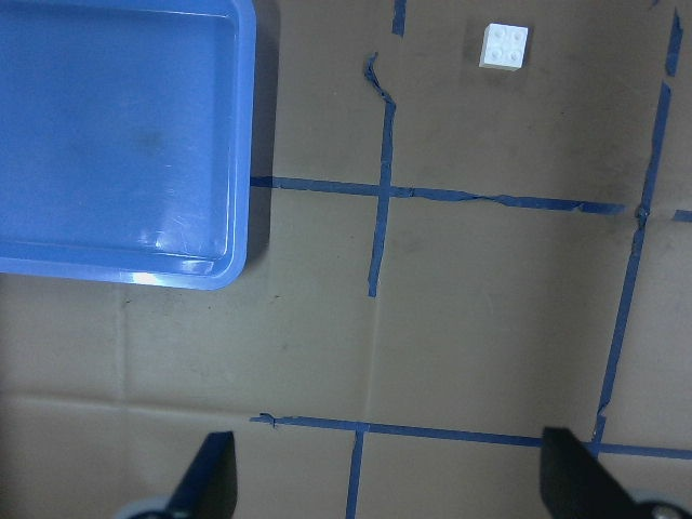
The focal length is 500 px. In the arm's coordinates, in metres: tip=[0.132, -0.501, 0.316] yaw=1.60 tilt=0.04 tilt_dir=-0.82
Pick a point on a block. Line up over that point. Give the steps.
Block: pixel (503, 40)
Spot straight below the gripper: (372, 273)
Error right in the picture ≈ 0.111 m
Error up in the picture ≈ 0.198 m
Picture right, in the arm's axes = (cos(yaw), sin(yaw)) = (cos(1.60), sin(1.60)) = (-0.029, 1.000)
Picture up, in the arm's axes = (-sin(yaw), cos(yaw)) = (-1.000, -0.029)
Move = error right × picture right + error up × picture up = 0.111 × (-0.029, 1.000) + 0.198 × (-1.000, -0.029) = (-0.201, 0.105) m
Goal = tip + move = (0.132, -0.501) + (-0.201, 0.105) = (-0.069, -0.396) m
Distance to move = √((-0.201)² + 0.105²) = 0.227 m
Lined up before the move (within 0.02 m)? 0.227 ≥ 0.02, so no
